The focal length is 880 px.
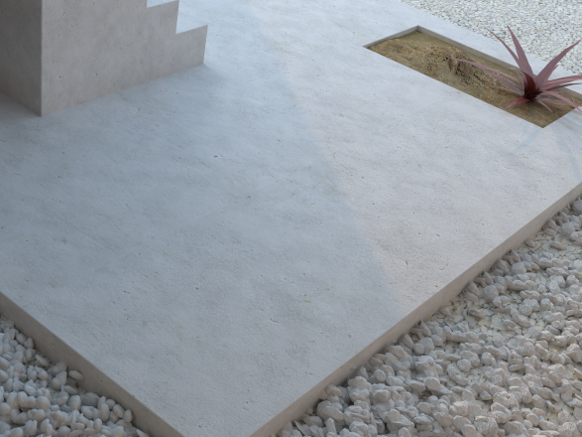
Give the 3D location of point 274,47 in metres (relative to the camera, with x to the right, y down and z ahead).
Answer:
(-0.09, -0.83, 4.40)

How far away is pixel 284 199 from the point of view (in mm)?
3233

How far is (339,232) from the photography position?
3.11 meters

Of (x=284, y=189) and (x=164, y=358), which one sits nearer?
(x=164, y=358)

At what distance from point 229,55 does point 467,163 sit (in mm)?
1256

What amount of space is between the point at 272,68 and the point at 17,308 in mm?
2074

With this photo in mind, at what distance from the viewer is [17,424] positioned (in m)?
2.25

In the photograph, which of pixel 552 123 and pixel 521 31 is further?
pixel 521 31

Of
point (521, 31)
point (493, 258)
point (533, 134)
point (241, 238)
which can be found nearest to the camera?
point (241, 238)

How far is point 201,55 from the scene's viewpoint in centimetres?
406

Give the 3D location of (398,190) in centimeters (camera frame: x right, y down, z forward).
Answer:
(41, -10, 344)

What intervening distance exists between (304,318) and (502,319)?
779 millimetres

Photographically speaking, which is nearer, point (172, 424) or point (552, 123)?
point (172, 424)

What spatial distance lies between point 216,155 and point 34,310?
3.80 feet

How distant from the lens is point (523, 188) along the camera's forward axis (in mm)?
3628

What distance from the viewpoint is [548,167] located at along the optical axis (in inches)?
151

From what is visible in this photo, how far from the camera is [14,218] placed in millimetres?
2833

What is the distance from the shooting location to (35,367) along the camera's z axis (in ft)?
7.83

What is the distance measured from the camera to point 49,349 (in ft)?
8.04

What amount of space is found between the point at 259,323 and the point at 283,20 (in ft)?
8.17

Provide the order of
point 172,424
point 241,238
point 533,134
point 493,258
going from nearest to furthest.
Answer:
1. point 172,424
2. point 241,238
3. point 493,258
4. point 533,134

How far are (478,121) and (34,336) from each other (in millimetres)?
2380

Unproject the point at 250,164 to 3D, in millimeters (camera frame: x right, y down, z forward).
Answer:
(-158, -205, 3400)
